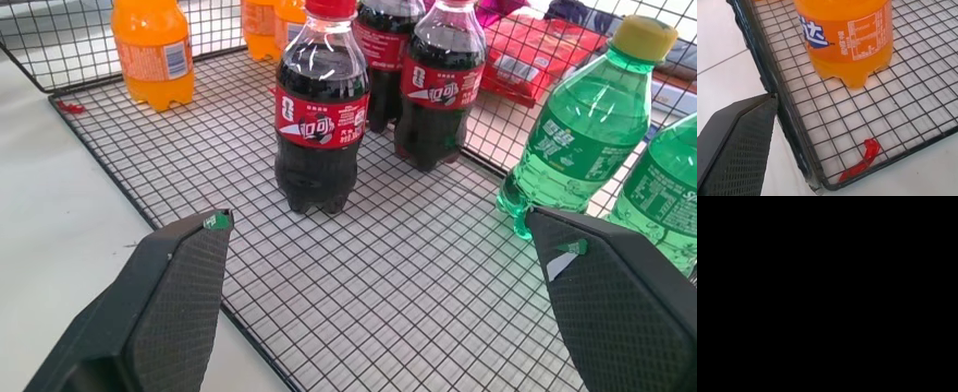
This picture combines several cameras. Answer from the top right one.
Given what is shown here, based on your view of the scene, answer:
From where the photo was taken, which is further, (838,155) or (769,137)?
(838,155)

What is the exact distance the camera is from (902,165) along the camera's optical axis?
0.187m

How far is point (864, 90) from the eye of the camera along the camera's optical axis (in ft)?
0.755

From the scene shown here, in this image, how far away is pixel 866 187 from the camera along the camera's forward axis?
0.183m

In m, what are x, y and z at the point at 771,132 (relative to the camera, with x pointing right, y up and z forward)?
(-0.017, -0.011, 0.101)

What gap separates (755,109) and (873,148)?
122 millimetres

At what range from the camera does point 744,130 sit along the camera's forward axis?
0.265ft

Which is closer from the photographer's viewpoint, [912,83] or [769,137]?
[769,137]

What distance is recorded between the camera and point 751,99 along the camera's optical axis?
9.7 centimetres

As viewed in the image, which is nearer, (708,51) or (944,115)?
(944,115)

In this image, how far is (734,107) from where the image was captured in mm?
89

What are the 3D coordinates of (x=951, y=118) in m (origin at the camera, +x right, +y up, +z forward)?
(0.080, -0.014, 0.201)

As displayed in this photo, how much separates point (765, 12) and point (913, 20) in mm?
140

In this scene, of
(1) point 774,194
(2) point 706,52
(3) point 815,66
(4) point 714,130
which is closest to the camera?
(4) point 714,130

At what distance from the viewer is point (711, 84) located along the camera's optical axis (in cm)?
25.8

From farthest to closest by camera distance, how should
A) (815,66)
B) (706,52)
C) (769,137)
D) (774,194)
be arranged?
(706,52)
(815,66)
(774,194)
(769,137)

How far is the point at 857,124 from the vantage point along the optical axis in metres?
0.213

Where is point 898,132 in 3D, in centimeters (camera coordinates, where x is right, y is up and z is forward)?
(4.5, -2.2, 20.2)

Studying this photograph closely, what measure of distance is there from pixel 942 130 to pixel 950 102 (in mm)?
23

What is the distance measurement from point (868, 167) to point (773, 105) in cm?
10.2

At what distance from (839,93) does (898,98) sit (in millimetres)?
42

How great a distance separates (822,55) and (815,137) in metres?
0.054

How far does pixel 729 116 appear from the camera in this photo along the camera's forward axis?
0.267 ft
